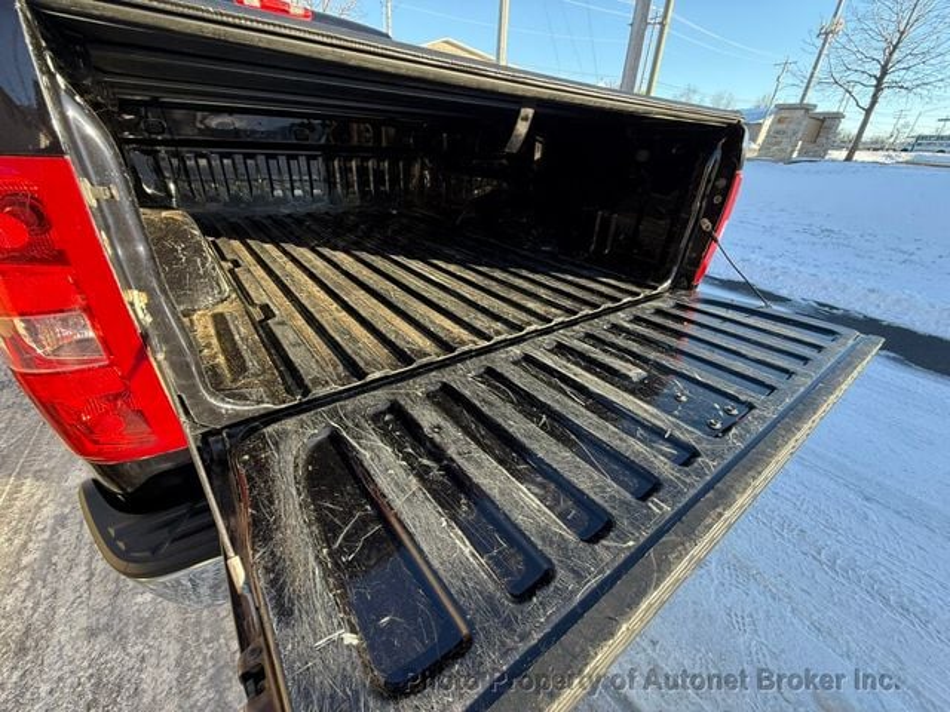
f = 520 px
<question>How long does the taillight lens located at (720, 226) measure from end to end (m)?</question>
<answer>Approximately 0.41 metres</answer>
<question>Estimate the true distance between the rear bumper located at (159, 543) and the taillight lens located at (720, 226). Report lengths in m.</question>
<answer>Approximately 1.85 metres</answer>
